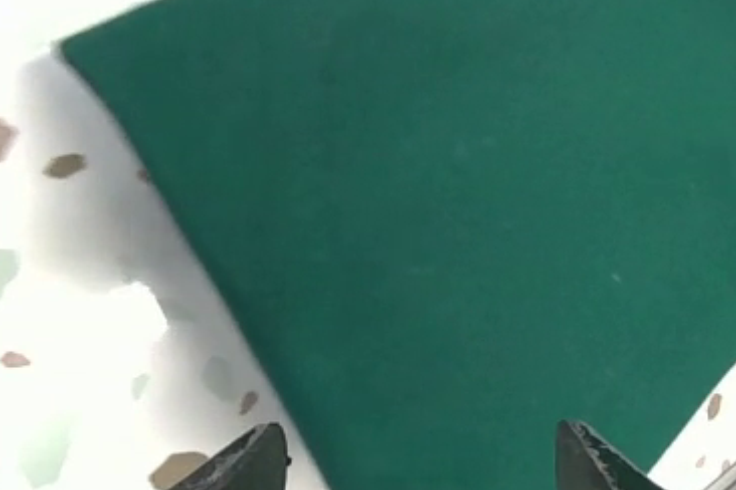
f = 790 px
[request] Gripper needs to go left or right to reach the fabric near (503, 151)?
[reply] right
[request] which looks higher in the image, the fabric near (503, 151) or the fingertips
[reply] the fabric near (503, 151)
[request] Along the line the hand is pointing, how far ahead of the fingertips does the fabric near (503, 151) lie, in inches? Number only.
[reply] 4.2
